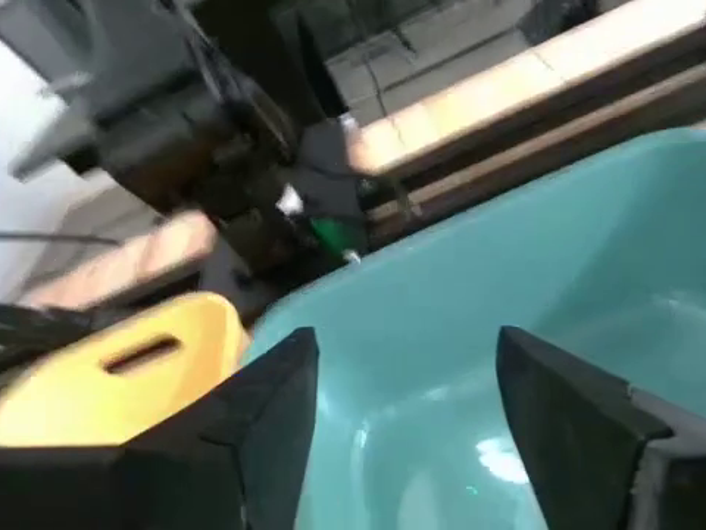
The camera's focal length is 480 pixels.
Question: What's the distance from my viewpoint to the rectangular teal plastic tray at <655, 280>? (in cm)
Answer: about 19.8cm

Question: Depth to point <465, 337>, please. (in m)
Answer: about 0.214m

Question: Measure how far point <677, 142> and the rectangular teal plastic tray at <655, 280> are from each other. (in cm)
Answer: about 6.2cm

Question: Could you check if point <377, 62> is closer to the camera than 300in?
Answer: yes

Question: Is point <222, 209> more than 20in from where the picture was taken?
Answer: no

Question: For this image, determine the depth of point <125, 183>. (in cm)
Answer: about 24.7cm

